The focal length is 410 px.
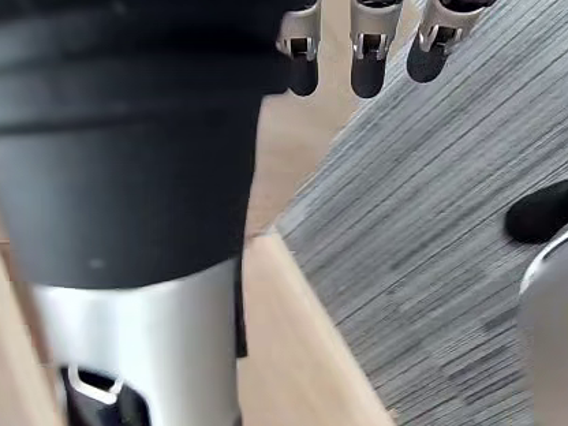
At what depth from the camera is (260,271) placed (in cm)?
73.6

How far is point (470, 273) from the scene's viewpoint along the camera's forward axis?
59.7 centimetres

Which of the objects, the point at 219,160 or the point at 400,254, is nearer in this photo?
the point at 219,160

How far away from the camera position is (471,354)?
59.7cm

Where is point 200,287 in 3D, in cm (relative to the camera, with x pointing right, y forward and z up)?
(-1.3, 6.6, -1.2)

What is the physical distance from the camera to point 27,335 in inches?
14.98

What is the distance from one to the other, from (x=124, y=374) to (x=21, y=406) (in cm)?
37.2

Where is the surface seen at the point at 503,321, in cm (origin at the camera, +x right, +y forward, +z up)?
(30.6, 57.2, -15.2)

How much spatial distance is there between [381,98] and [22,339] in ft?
1.877

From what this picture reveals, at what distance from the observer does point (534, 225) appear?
53.3 cm

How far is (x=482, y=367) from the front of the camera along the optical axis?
1.930ft

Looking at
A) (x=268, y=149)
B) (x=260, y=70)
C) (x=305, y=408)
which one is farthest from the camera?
(x=305, y=408)

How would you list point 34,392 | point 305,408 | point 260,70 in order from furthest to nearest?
1. point 305,408
2. point 34,392
3. point 260,70

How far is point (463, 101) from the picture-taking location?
0.597 m

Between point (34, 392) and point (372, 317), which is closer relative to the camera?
point (34, 392)

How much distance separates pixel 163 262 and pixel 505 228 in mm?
605

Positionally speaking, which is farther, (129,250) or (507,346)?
(507,346)

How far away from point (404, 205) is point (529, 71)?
0.846ft

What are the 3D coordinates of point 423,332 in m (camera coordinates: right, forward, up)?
(0.215, 0.635, -0.183)

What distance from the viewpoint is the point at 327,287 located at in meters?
0.732

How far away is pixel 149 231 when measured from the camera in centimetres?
6.0

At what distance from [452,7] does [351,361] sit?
645 mm

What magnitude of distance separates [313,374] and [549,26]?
0.620 m
